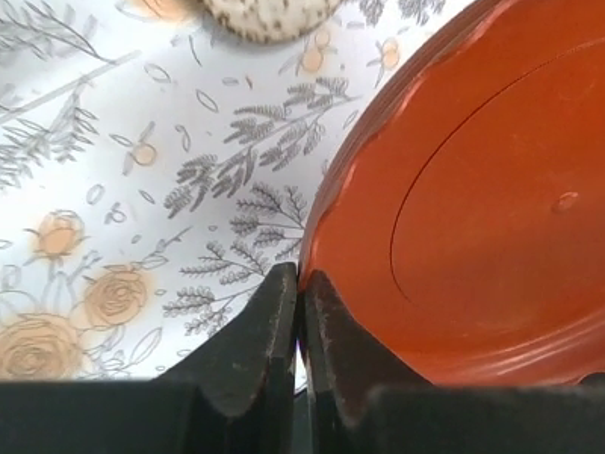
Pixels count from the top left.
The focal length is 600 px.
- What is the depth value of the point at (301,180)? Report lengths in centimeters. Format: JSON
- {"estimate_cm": 29}
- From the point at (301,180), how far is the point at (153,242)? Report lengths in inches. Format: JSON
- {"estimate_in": 3}
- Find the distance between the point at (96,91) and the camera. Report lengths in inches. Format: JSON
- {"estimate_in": 9}
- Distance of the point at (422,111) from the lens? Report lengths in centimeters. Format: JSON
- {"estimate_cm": 12}
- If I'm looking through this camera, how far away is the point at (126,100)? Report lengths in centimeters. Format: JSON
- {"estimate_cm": 23}
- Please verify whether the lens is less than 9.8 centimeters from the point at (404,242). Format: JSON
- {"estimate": false}
